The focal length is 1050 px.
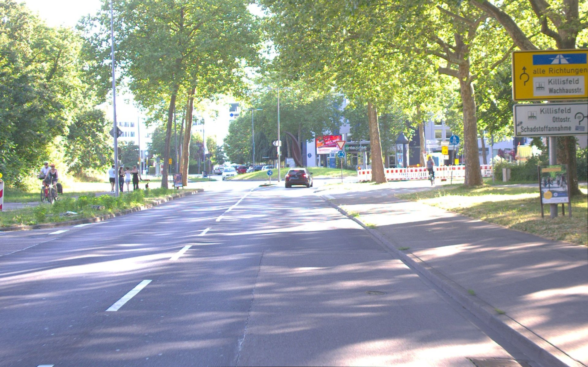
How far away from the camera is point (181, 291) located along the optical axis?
12.6 metres

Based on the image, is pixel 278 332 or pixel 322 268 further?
pixel 322 268

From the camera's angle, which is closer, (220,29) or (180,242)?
(180,242)

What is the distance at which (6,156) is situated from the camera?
2249 inches

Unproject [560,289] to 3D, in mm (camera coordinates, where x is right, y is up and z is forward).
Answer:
(3117, -1264, 12161)

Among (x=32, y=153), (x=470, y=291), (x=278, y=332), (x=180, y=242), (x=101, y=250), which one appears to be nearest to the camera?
(x=278, y=332)

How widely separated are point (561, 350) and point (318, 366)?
1.93 meters

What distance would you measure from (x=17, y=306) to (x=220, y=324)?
2.83 meters

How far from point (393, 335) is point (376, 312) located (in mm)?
1521

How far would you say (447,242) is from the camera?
1967 centimetres

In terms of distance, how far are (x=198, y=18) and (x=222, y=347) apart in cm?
6064

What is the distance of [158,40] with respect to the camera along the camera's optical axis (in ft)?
206

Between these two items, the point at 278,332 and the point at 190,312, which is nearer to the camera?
the point at 278,332

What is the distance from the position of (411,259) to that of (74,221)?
14.3m

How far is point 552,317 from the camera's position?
996 centimetres

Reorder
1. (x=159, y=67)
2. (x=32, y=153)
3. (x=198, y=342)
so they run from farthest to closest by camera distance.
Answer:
(x=32, y=153) > (x=159, y=67) > (x=198, y=342)

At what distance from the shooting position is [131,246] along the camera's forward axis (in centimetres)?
2025

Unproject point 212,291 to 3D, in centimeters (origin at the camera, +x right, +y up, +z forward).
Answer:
(-96, -132, 1253)

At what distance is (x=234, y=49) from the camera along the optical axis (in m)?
61.5

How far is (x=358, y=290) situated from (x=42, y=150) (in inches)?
2359

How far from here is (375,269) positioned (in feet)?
51.4

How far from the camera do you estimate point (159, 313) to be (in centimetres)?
1064

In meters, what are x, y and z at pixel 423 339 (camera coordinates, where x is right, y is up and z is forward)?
(1.18, -1.42, 9.38)
